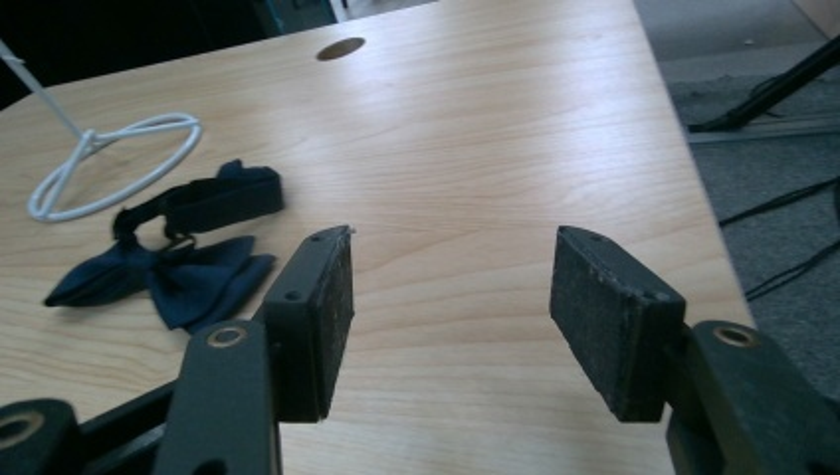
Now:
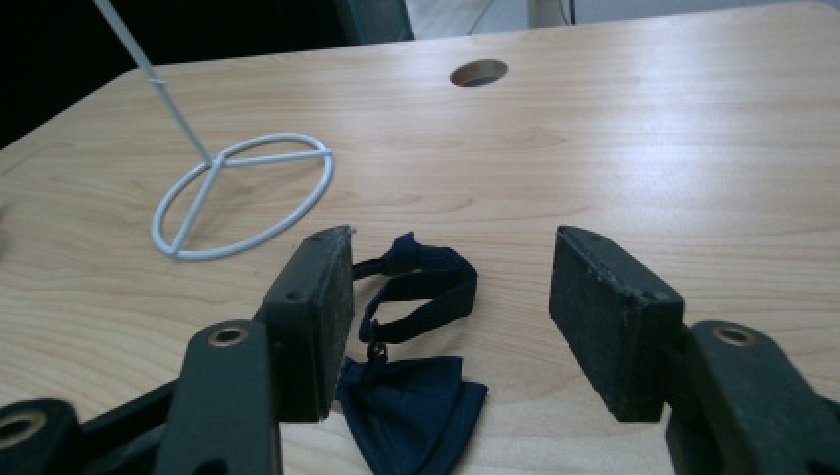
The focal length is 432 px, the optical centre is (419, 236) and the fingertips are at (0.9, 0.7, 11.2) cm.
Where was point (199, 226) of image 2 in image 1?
[74, 196]
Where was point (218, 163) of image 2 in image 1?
[88, 136]
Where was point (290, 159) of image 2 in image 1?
[158, 130]
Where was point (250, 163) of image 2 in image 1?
[120, 136]
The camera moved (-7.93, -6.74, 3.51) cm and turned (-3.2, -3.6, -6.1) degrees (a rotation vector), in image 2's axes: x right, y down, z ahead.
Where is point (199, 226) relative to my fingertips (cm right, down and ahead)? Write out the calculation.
Same point in image 1: (74, 196)
Lens distortion: small
Without the rotation = (74, 196) rotated by (3.2, 3.6, 6.1) degrees = (121, 140)
Parallax in y = 140 - 226 = -86 px
Pixels from centre = 140 - 236 = -96 px
Depth = (focal length * move down - pixels from centre * move ahead) / parallax = (432 * (-6.74) - (-96) * 3.51) / (-86) = (-2911.68 - (-336.96)) / (-86) = -2574.72 / (-86) = 29.9 cm
Right of the camera = (x - centre x) * depth / focal length = (199 - 419) * 29.9 / 432 = -15.2 cm
Down from the camera = (y - centre y) * depth / focal length = (226 - 236) * 29.9 / 432 = -0.7 cm
From the fingertips = (right, down, depth) - fingertips = (-15.2, -0.7, 29.9) - (0.9, 0.7, 11.2) = (-16.1, -1.4, 18.7) cm
Between the fingers? no
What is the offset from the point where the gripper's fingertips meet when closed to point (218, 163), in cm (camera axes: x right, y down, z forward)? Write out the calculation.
Same point in image 1: (88, 136)
Lens distortion: small
Without the rotation = (88, 136) rotated by (3.2, 3.6, 6.1) degrees = (137, 83)
Parallax in x = 137 - 218 = -81 px
Pixels from centre = 137 - 419 = -282 px
Depth = (focal length * move right - pixels from centre * move ahead) / parallax = (432 * (-7.93) - (-282) * 3.51) / (-81) = (-3425.76 - (-989.82)) / (-81) = -2435.94 / (-81) = 30.1 cm
Right of the camera = (x - centre x) * depth / focal length = (218 - 419) * 30.1 / 432 = -14.0 cm
Down from the camera = (y - centre y) * depth / focal length = (163 - 236) * 30.1 / 432 = -5.1 cm
From the fingertips = (right, down, depth) - fingertips = (-14.0, -5.1, 30.1) - (0.9, 0.7, 11.2) = (-14.9, -5.8, 18.9) cm
Between the fingers? no
